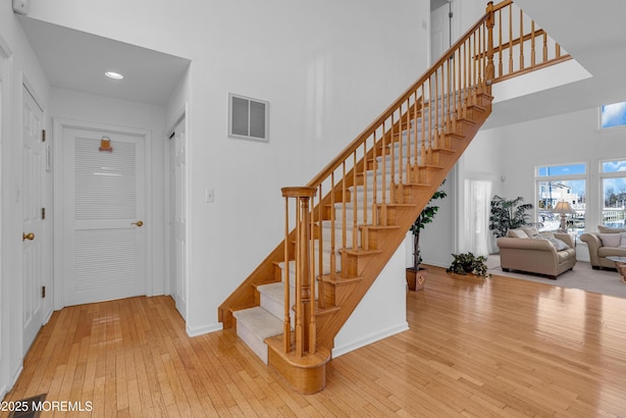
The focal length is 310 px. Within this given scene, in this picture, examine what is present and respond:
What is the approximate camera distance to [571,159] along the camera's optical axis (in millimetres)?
7258

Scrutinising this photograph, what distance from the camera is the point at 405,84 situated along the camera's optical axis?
3789mm

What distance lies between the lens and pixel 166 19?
259 cm

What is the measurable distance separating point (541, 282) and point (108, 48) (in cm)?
621

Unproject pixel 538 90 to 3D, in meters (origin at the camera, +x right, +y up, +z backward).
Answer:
(2.43, 1.28, -3.35)

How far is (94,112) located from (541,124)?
9.19 m

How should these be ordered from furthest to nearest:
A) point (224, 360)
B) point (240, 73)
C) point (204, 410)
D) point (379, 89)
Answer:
point (379, 89), point (240, 73), point (224, 360), point (204, 410)

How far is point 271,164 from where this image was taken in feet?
10.1

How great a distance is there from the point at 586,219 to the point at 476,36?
5.44 meters

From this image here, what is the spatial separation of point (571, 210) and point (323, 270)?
7.16m

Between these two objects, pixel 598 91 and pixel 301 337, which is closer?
pixel 301 337

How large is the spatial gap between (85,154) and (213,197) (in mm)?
1889

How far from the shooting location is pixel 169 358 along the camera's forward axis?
236cm

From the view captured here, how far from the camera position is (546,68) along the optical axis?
10.8 ft

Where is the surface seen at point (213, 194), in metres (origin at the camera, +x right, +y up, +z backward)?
(-0.88, 0.13, -2.80)

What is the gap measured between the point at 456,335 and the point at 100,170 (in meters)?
4.14

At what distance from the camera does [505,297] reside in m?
4.12

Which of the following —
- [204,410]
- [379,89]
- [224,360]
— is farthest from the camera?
[379,89]

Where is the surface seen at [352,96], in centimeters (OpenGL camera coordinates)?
(44, 127, -354)

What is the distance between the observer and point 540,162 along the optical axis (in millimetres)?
7743

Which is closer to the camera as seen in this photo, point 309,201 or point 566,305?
point 309,201

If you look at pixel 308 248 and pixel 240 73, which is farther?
pixel 240 73

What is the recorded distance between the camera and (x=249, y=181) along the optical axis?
9.75 ft
